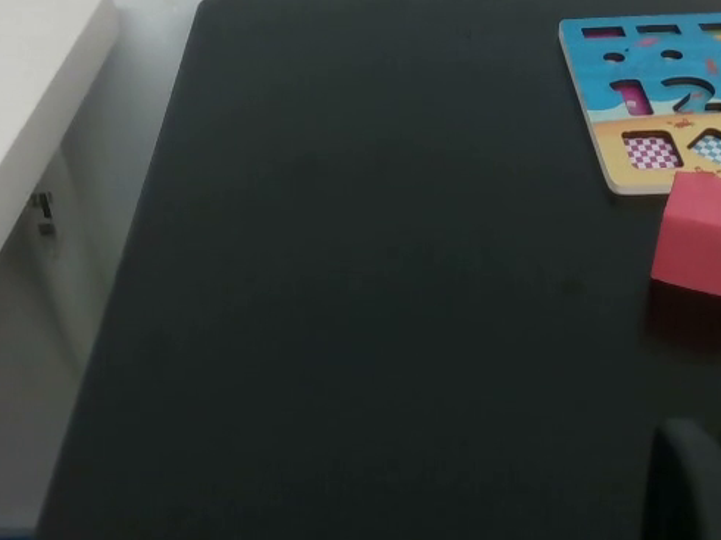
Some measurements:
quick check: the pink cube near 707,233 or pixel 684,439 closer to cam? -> Pixel 684,439
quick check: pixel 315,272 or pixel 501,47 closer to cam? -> Pixel 315,272
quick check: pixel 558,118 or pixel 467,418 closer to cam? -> Pixel 467,418
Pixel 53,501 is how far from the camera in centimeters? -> 32.2 centimetres
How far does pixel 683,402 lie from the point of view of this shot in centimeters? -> 34.8 centimetres
